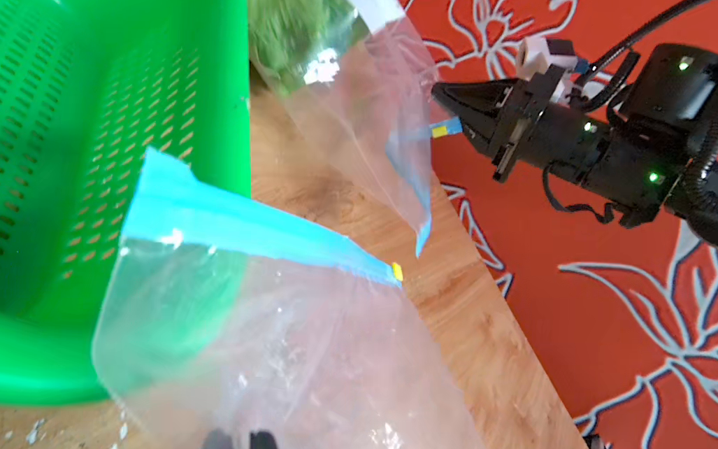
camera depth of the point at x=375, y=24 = 40 centimeters.
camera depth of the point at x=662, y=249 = 71 centimeters.
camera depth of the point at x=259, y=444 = 9 centimeters.
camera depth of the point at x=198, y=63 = 19 centimeters.
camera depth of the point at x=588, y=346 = 75 centimeters.
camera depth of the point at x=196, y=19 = 21 centimeters.
